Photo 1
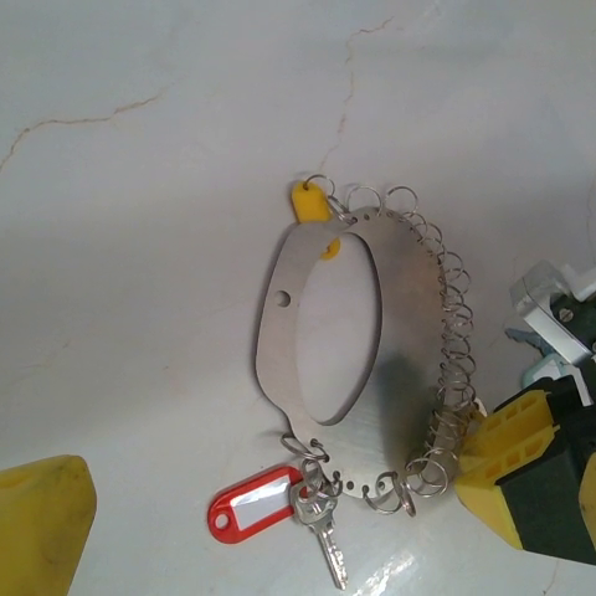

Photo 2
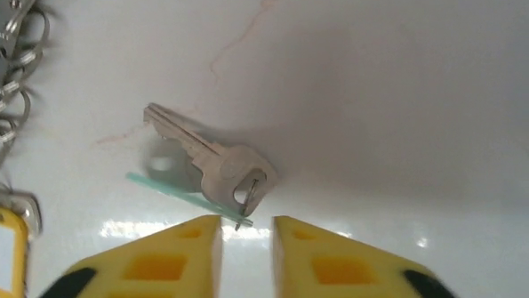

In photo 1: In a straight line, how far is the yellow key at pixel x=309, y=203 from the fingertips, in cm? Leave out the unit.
21.3
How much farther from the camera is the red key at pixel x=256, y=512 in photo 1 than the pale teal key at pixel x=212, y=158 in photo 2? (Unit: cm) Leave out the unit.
9.2
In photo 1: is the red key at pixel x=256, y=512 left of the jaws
Yes
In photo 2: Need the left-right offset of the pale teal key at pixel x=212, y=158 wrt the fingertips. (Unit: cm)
1.3 to the left
